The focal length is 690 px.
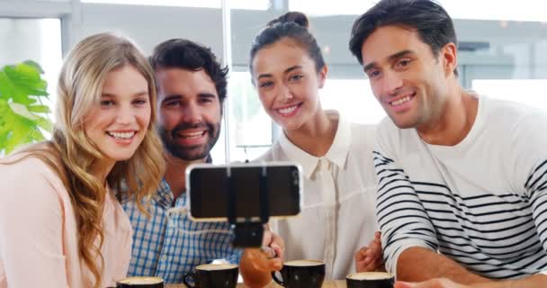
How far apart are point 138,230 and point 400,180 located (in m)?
0.69

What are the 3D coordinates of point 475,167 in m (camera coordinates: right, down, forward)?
(0.49, 0.06, 1.66)

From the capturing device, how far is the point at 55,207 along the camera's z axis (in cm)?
141

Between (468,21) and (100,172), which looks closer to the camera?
(100,172)

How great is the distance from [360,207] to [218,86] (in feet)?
1.73

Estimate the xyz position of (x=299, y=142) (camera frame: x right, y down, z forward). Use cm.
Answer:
(8, 0, 203)

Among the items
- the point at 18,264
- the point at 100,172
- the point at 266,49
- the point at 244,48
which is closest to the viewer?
the point at 18,264

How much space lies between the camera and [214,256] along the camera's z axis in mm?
1823

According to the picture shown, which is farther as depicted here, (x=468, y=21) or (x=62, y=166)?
(x=468, y=21)

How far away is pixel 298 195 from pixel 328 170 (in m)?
1.08

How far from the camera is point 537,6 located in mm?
3818

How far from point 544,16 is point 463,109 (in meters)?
2.42

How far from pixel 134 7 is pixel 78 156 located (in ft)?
7.27

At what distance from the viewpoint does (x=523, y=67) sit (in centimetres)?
382

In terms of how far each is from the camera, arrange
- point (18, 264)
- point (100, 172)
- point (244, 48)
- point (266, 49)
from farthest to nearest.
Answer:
point (244, 48), point (266, 49), point (100, 172), point (18, 264)

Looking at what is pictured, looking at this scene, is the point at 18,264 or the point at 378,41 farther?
the point at 378,41

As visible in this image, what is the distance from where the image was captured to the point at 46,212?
1391 mm

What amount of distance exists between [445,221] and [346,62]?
1809mm

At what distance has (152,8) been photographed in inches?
142

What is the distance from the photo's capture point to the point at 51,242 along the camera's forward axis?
55.0 inches

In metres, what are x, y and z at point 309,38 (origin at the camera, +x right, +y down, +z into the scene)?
(0.11, -0.31, 2.05)

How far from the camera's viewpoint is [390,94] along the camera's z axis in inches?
68.2

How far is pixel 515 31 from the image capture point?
12.4 ft
